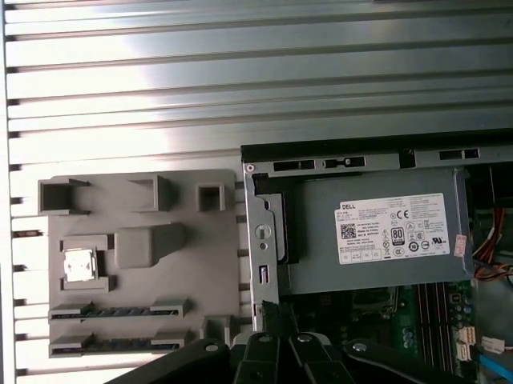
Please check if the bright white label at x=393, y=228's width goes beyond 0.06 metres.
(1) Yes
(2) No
2
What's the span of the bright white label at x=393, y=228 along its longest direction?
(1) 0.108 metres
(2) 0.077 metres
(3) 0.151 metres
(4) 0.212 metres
2
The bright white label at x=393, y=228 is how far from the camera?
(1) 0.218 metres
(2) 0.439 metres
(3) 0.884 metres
1
